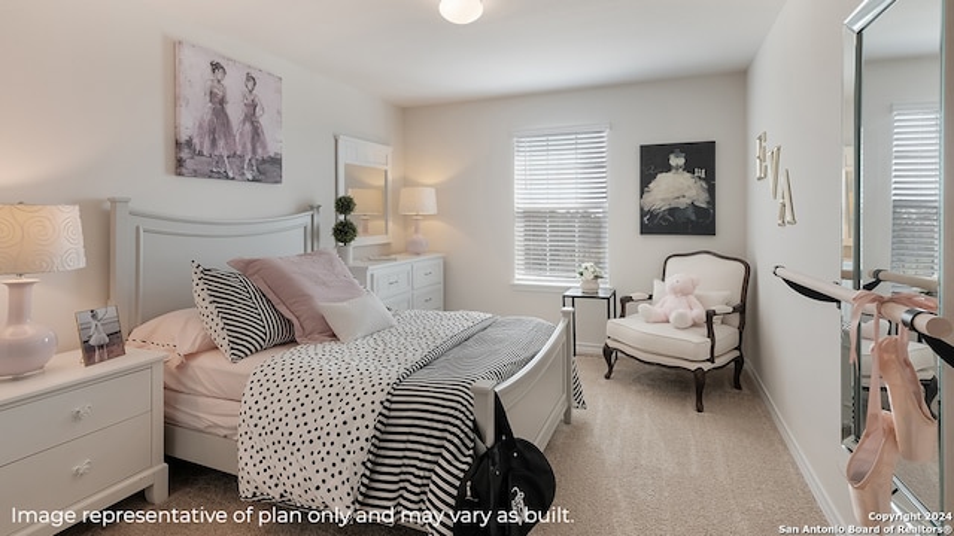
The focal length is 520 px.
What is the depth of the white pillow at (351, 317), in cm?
264.3
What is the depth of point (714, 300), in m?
3.887
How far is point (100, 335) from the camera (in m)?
2.193
